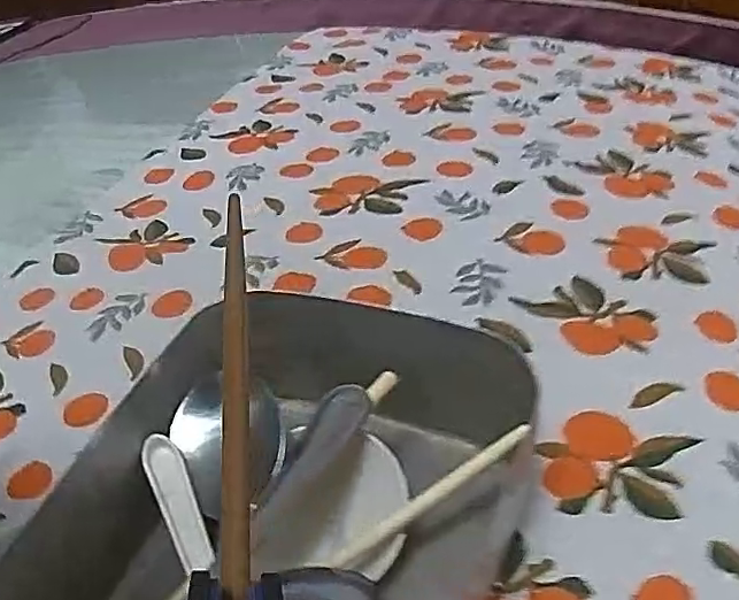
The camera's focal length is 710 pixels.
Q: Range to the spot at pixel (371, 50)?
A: roughly 23.7 inches
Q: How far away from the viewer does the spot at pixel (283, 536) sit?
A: roughly 8.0 inches
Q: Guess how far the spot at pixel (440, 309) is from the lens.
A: roughly 12.3 inches
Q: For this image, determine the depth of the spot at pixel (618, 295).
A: roughly 12.3 inches
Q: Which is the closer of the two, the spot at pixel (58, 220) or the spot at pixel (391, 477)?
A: the spot at pixel (391, 477)
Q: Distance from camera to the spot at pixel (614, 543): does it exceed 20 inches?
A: no
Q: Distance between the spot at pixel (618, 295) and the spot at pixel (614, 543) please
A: roughly 5.1 inches
